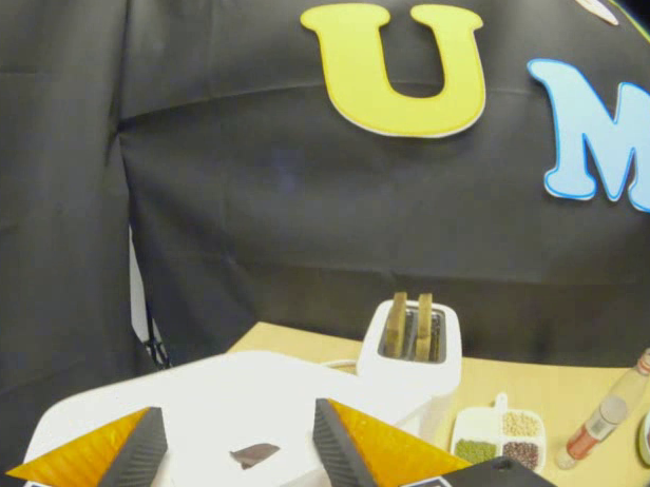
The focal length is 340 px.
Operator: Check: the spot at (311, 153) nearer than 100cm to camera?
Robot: yes
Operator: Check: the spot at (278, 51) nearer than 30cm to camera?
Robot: no
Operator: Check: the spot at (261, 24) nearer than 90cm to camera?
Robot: yes
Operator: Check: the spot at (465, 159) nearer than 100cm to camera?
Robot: yes
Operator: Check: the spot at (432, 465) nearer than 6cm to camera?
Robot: no
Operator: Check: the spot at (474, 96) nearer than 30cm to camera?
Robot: no
